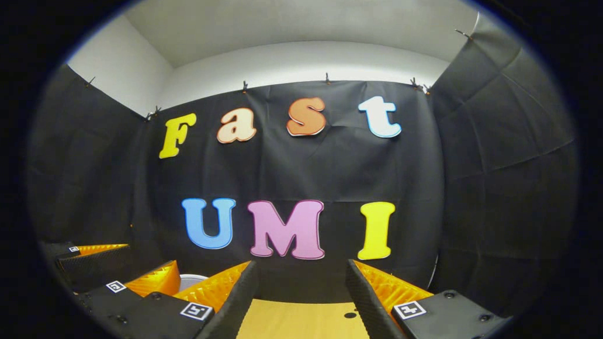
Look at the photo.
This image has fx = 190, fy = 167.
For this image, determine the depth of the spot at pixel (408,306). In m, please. Somewhere near 0.057 m.
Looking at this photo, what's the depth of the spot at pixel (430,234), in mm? Approximately 592 mm.
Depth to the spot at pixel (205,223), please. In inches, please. Roughly 26.8 in.
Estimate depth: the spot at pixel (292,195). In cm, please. Somewhere near 67.3 cm.
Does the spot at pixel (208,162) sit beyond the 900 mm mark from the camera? No
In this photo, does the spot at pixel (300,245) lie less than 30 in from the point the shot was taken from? Yes
